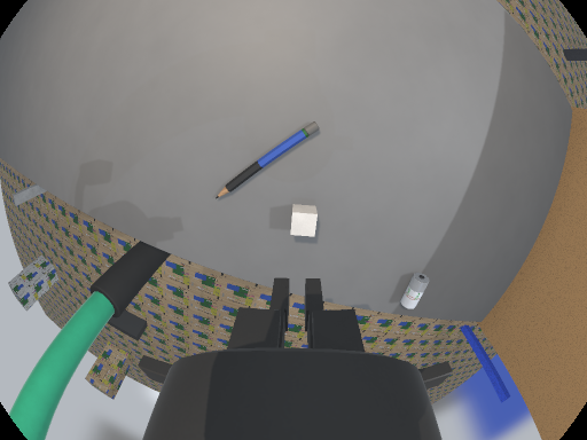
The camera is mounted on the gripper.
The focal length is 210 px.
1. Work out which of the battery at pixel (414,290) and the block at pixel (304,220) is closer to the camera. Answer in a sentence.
Comparing the battery at pixel (414,290) and the block at pixel (304,220), the smaller distance from the camera belongs to the block.
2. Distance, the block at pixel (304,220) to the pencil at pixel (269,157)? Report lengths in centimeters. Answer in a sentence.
The distance separating the block at pixel (304,220) and the pencil at pixel (269,157) is roughly 7.1 cm.
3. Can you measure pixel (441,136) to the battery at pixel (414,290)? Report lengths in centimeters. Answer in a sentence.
distance from pixel (441,136) to the battery at pixel (414,290) is roughly 20.4 cm
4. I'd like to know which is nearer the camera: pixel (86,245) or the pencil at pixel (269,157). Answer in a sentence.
From the camera's viewpoint, the closer of pixel (86,245) and the pencil at pixel (269,157) is the pencil at pixel (269,157).
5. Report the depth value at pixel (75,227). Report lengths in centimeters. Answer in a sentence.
Looking through the camera, pixel (75,227) is about 117.4 cm away.
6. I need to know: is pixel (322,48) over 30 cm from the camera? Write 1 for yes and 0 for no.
0
